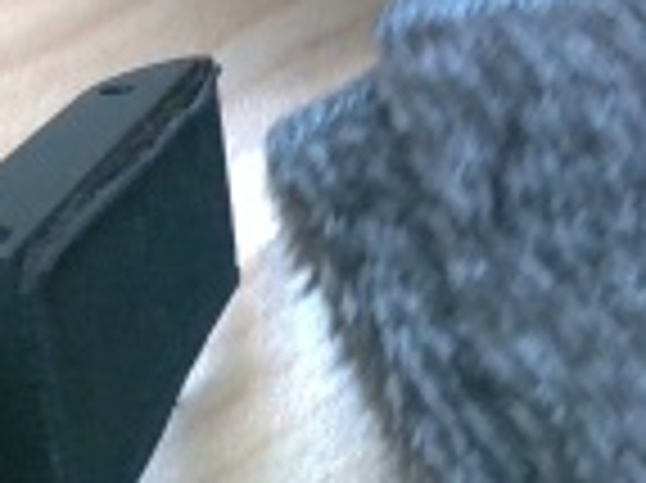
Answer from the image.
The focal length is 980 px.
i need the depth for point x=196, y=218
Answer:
approximately 9.6 cm
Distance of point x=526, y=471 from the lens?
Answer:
approximately 10.2 cm
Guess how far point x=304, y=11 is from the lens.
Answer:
approximately 13.4 cm
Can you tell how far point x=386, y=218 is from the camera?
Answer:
approximately 11.2 cm
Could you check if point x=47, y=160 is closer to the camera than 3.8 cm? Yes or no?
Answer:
no
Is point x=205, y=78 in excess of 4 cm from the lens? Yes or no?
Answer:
yes
